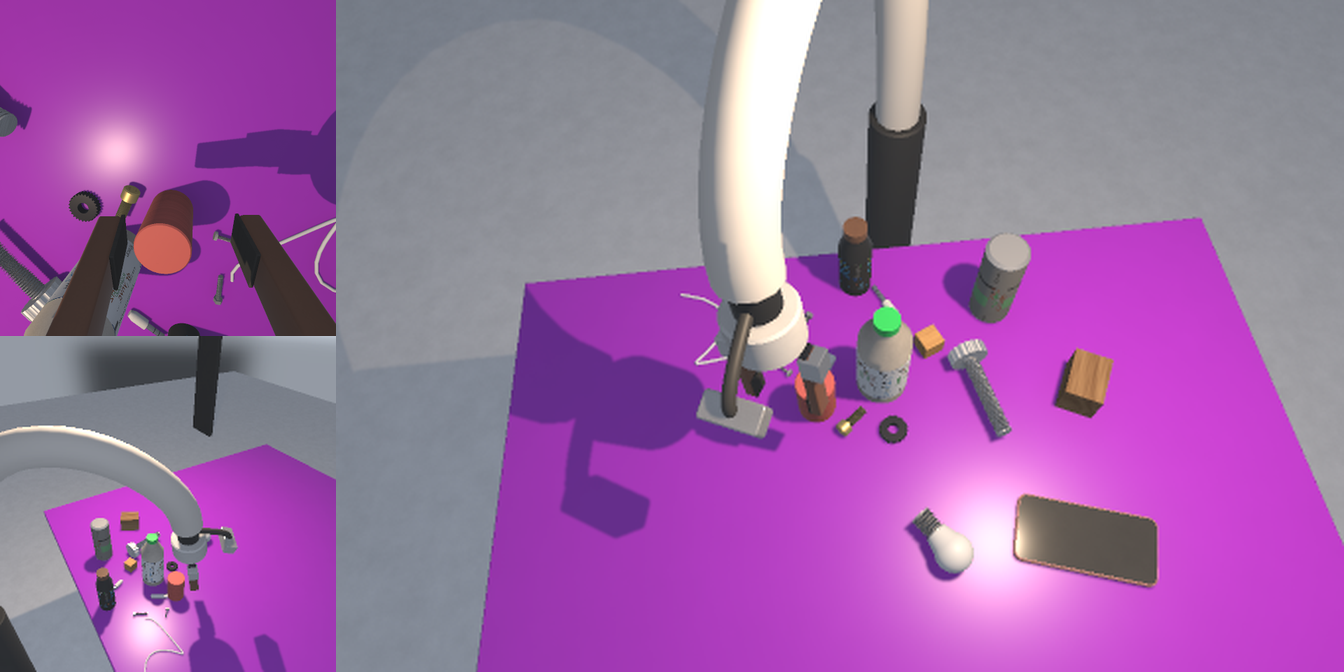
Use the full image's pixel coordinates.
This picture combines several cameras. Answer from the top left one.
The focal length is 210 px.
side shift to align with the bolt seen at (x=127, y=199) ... 4.6 centimeters left
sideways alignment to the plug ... 3.7 centimeters left
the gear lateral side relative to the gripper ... left
